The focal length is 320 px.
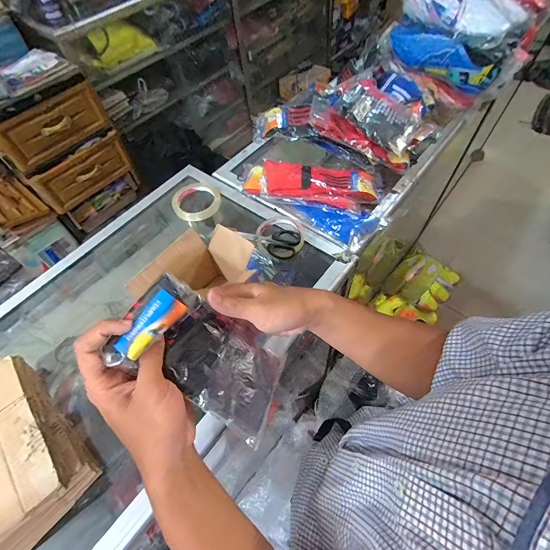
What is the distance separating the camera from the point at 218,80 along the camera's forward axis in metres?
1.986

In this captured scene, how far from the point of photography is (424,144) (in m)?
0.707

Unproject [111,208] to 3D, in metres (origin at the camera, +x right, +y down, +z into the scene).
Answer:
(-0.893, -0.362, 1.773)

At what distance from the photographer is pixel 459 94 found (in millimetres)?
822

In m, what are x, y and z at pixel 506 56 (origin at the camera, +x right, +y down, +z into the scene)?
(0.529, -0.500, 0.743)

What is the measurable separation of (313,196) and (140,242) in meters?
1.535

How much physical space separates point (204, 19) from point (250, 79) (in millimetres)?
515

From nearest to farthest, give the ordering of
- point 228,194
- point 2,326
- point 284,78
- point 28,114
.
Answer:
point 228,194
point 28,114
point 2,326
point 284,78

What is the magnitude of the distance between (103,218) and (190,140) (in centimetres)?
63.7

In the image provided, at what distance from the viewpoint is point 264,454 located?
3.296 ft

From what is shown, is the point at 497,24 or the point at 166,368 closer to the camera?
the point at 166,368

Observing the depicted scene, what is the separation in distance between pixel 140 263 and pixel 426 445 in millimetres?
1930

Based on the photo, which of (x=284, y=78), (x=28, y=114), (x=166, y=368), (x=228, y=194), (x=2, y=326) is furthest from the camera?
(x=284, y=78)

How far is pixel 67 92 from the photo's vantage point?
1281mm

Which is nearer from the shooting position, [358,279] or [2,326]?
[358,279]

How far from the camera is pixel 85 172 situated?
1.471 metres

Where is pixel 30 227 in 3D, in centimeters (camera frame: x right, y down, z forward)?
(-110.1, -21.3, 146.4)

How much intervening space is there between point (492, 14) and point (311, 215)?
0.595 meters

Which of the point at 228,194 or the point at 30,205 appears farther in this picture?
the point at 30,205

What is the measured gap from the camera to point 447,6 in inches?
28.78

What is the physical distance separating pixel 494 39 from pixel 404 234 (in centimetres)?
130.0

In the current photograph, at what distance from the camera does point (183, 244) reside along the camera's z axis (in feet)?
1.565

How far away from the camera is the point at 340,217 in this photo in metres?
0.636
